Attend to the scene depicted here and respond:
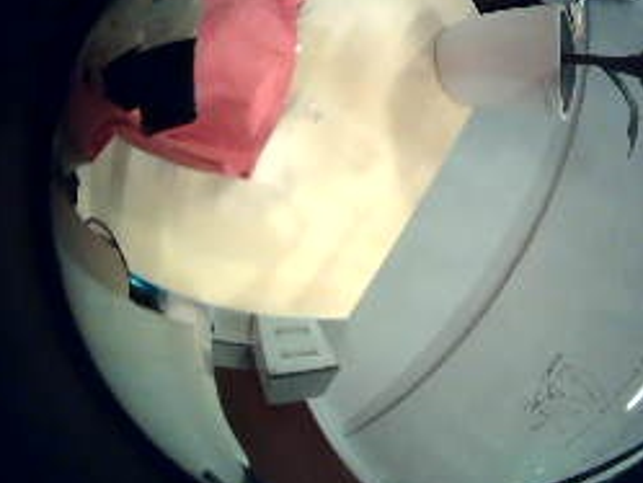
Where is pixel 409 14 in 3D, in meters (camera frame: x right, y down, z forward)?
(0.093, -0.339, 0.142)

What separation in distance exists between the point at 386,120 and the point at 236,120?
8.55 inches

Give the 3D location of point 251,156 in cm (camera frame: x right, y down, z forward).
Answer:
(-6.8, -7.2, 17.2)

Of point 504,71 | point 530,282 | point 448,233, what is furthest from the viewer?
point 448,233

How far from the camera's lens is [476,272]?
57.5 centimetres

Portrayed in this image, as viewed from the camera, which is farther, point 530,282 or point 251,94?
point 530,282

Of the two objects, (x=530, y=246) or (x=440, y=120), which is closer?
(x=440, y=120)

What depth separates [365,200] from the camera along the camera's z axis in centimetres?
31.8

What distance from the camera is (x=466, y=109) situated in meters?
0.255

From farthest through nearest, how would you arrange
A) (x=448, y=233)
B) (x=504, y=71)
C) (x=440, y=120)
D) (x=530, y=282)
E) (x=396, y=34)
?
(x=448, y=233) > (x=530, y=282) > (x=440, y=120) > (x=396, y=34) > (x=504, y=71)

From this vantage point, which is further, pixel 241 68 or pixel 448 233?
pixel 448 233

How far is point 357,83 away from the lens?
0.208 meters

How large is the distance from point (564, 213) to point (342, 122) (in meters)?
0.743

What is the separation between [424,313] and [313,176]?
76.0 cm

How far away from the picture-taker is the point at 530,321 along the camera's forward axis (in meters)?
0.377

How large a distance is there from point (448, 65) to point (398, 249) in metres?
0.843

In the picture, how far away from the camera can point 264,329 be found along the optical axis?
3.769ft

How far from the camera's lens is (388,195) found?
0.325 meters

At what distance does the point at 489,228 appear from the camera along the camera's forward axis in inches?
21.31

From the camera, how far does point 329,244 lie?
348mm

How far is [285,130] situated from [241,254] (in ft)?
0.629

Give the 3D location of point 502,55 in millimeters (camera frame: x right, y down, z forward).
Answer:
(199, -223, 88)

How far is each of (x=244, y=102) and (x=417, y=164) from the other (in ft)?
0.972
